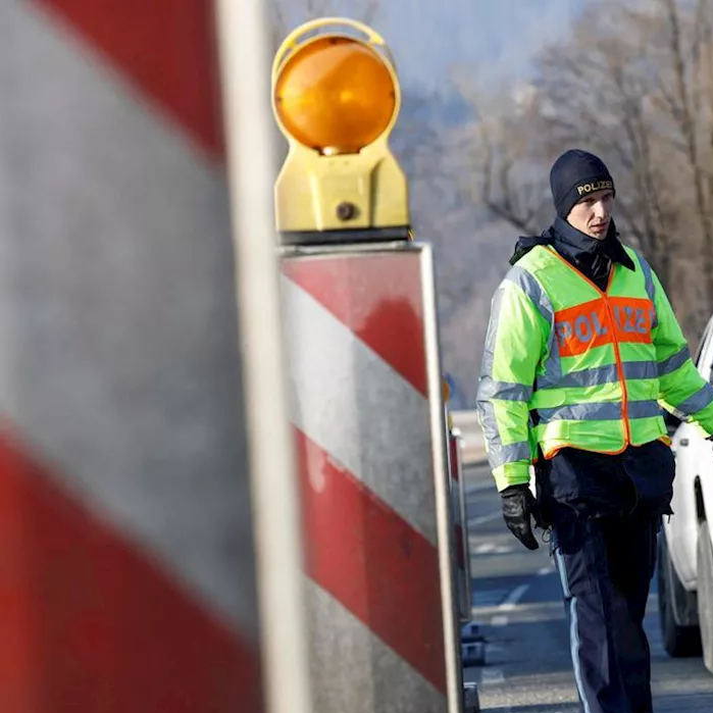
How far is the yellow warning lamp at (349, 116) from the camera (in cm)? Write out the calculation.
Edge pixels: (332, 17), (343, 243)
Physical span ≈ 33.0 cm
Apparent span = √((343 − 332)² + (243 − 17)²) = 226 px
Focal length ≈ 5000 px
Depth = focal length × physical span ÷ apparent span = 5000 × 33.0 ÷ 226 = 730.1 cm
